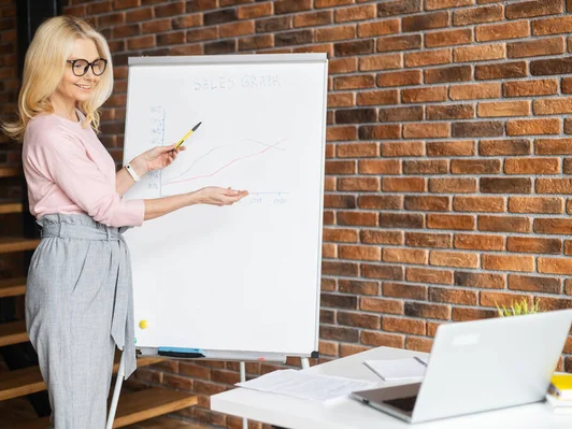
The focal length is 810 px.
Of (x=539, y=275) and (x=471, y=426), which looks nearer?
(x=471, y=426)

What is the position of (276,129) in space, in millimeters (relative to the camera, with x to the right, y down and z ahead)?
(-32, -293, 2781)

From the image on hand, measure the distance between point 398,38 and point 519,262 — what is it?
992 mm

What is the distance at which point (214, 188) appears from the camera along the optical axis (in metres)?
2.57

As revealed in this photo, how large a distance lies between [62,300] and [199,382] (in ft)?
5.42

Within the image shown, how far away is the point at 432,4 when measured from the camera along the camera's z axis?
10.1ft

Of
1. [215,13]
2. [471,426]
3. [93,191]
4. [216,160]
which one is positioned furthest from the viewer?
[215,13]

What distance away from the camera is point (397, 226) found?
3.22 m

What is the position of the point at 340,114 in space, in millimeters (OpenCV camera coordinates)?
(227, -419, 3377)

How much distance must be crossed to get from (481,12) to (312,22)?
2.50ft

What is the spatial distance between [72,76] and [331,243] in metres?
1.40

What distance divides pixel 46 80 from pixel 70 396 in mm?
951

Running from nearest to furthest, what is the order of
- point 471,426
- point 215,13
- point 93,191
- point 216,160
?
1. point 471,426
2. point 93,191
3. point 216,160
4. point 215,13

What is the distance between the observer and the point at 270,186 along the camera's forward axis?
109 inches

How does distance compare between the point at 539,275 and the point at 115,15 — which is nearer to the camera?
the point at 539,275

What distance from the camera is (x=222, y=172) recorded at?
280 cm

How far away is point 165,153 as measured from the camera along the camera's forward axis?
9.22 ft

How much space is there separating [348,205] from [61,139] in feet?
4.49

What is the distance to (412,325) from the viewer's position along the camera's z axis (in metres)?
3.20

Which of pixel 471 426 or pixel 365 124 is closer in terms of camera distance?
pixel 471 426

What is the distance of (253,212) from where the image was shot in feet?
9.09

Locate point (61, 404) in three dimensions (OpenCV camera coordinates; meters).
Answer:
(-0.67, 0.57, 2.40)

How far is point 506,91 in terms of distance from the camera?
292cm
